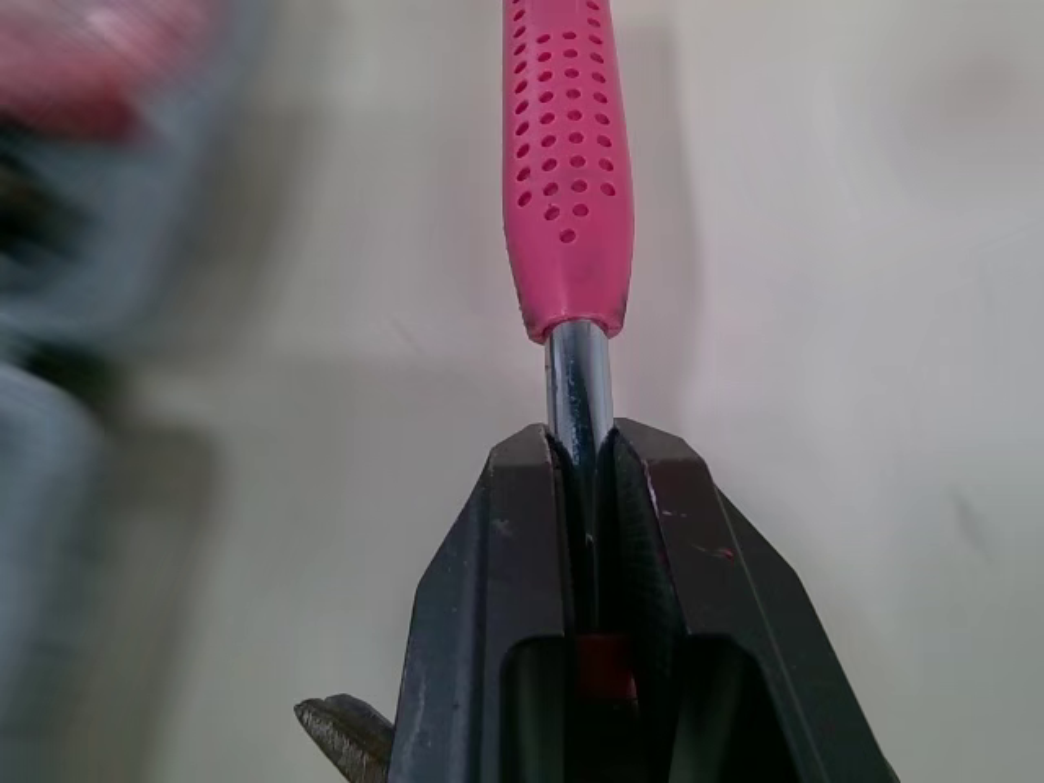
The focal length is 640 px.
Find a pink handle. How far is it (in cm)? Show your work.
Pixel: (566, 162)
Opposite edges: (504, 171), (628, 171)
Size in pixels = 628 - 504 = 124 px
Actual size: about 2.1 cm
Depth = focal length * actual size / size in pixels = 640 * 2.1 / 124 = 10.8 cm
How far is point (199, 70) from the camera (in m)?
0.137
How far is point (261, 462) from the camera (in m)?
0.113
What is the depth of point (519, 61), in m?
0.116
